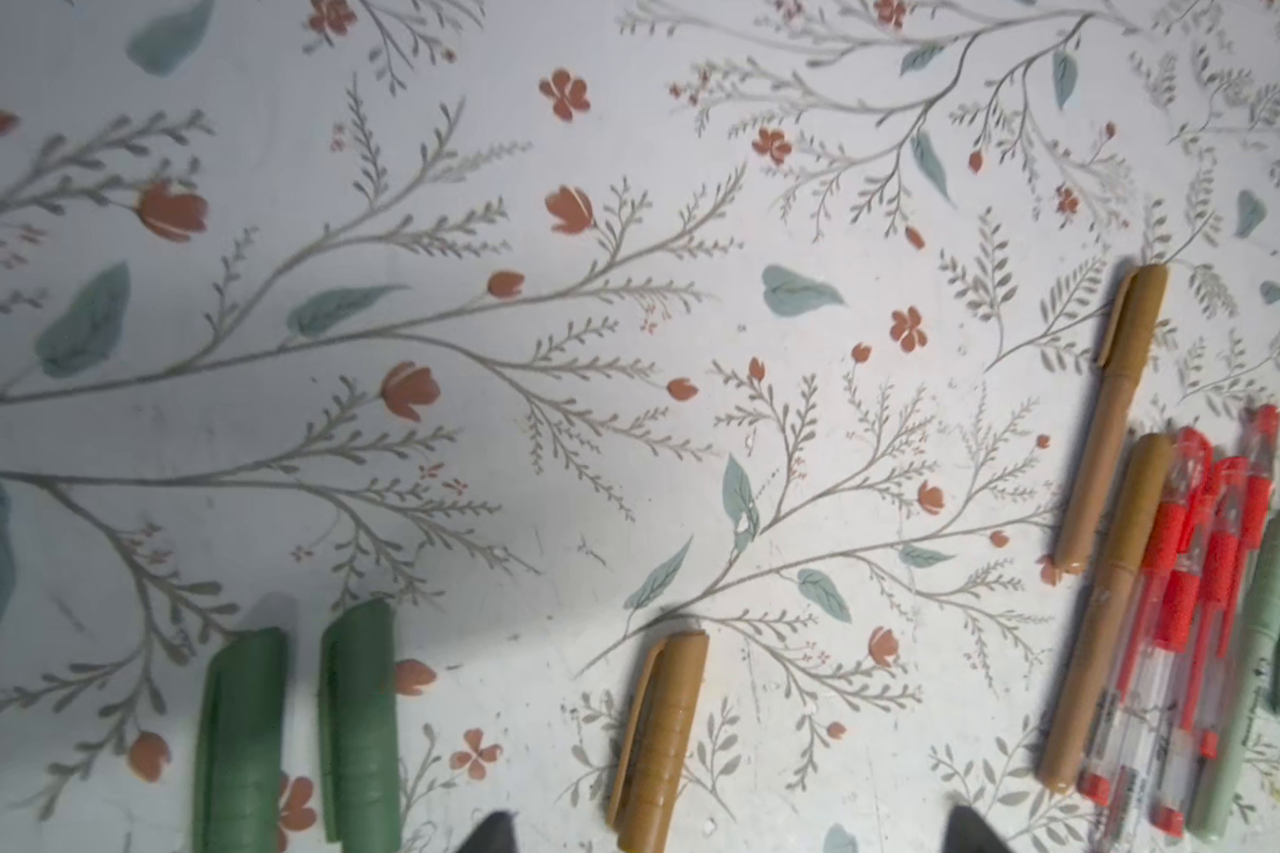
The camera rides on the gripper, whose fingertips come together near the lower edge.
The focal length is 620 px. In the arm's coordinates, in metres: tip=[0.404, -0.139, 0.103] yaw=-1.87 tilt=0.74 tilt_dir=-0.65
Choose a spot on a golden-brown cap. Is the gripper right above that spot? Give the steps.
Golden-brown cap: at (662, 744)
Going straight down, the gripper lands at: (635, 748)
Error right in the image ≈ 0.007 m
Error up in the image ≈ 0.002 m
Image right, in the arm's axes = (cos(yaw), sin(yaw)) = (cos(-1.87), sin(-1.87)) = (-0.295, -0.956)
Image up, in the arm's axes = (-sin(yaw), cos(yaw)) = (0.956, -0.295)
Move = error right × image right + error up × image up = 0.007 × (-0.295, -0.956) + 0.002 × (0.956, -0.295) = (0.000, -0.007) m
Target = tip + move = (0.404, -0.139) + (0.000, -0.007) = (0.404, -0.146) m
Distance to move = √(0.000² + (-0.007)²) = 0.007 m
Lined up (within 0.02 m)? 0.007 < 0.02, so yes
